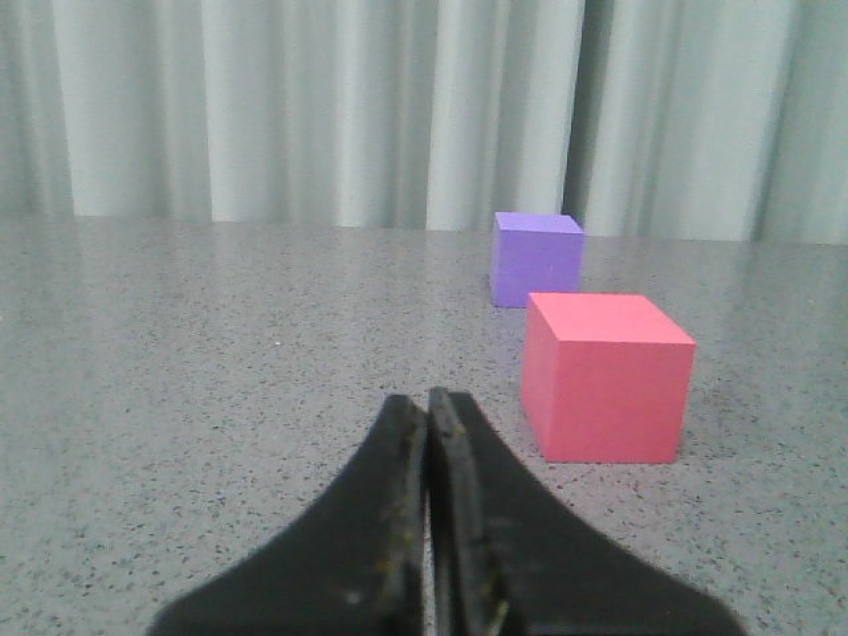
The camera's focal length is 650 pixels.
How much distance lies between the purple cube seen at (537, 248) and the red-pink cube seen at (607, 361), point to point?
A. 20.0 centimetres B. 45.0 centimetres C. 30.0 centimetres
A

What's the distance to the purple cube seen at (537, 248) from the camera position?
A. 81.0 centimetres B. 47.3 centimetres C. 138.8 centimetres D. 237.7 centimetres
B

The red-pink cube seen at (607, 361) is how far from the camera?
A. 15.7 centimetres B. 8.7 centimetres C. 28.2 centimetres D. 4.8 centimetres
C

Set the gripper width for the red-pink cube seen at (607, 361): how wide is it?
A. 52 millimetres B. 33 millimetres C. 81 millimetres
C

